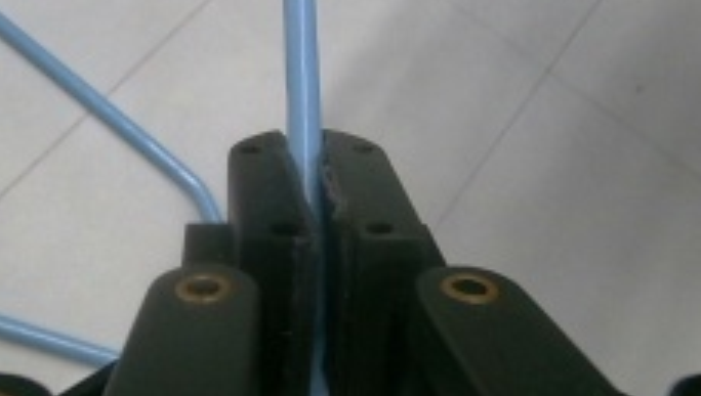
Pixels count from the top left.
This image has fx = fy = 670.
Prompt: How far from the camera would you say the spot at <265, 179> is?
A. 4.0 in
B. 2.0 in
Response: A

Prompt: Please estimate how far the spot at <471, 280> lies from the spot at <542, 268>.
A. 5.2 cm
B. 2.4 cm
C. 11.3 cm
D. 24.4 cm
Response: C

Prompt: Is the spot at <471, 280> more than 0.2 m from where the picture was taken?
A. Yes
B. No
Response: B

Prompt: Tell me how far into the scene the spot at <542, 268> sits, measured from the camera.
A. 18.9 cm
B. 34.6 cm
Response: A

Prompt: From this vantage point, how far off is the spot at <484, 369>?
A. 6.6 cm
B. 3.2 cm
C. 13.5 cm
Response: A

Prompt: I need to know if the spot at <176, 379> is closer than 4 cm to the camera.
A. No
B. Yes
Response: A

